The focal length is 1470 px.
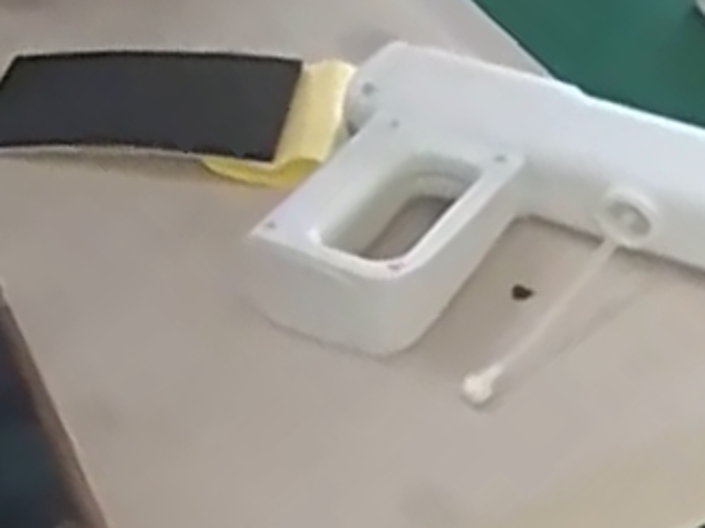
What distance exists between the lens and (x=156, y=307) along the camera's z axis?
0.70m

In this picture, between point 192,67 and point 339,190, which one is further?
point 192,67

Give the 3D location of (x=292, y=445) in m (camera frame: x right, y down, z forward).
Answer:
(-0.027, 0.081, 0.663)

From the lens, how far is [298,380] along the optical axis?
2.246 ft

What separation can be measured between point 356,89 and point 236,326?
15.6cm

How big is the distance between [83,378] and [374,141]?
195 mm

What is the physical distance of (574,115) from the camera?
0.75m

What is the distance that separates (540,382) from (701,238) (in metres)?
0.10

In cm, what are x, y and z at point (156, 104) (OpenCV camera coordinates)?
(-11.4, -9.3, 85.4)

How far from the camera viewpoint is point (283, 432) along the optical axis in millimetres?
668

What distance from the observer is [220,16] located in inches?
36.11

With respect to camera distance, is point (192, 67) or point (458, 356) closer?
point (458, 356)

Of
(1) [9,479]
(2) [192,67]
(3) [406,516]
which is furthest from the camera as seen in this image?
(1) [9,479]

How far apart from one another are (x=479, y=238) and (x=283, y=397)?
0.422ft

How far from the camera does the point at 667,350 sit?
700 millimetres

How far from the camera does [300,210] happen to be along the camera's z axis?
2.359ft

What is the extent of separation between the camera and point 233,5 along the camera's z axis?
36.32 inches

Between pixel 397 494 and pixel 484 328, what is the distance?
0.363 feet

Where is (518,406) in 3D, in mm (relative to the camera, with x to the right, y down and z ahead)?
(74, 64, 687)

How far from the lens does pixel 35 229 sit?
777mm

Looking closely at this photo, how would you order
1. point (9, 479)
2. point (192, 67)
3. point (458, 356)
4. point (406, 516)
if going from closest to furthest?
1. point (406, 516)
2. point (458, 356)
3. point (192, 67)
4. point (9, 479)

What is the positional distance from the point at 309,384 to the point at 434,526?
3.55 inches
